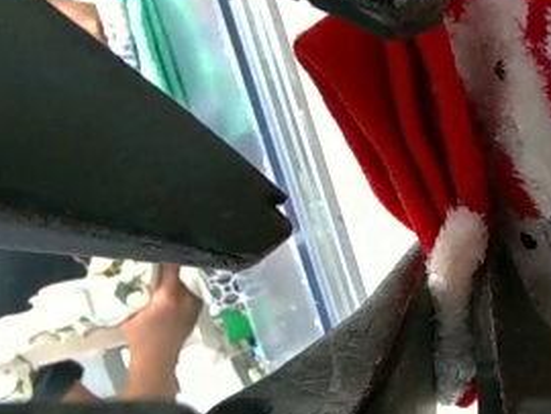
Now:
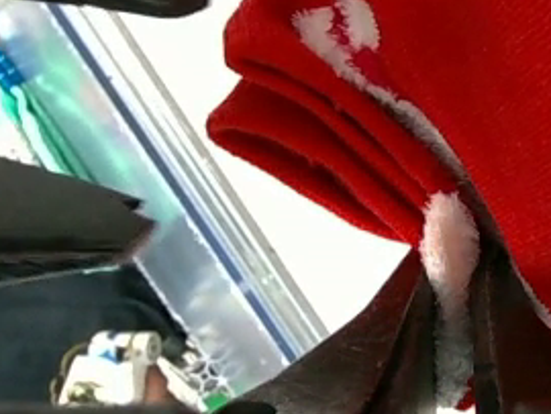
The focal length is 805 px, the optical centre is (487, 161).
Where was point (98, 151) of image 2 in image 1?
[191, 50]
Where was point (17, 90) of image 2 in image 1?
out of view
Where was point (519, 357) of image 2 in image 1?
on the gripper
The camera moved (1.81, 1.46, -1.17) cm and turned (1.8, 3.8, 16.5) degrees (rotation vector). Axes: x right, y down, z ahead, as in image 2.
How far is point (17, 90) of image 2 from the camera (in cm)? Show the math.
In image 1: out of view, so can't triangulate
Depth ≈ 64.4 cm
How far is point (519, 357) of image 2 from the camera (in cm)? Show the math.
In image 1: it moves with the camera, so can't triangulate
Depth ≈ 9.1 cm
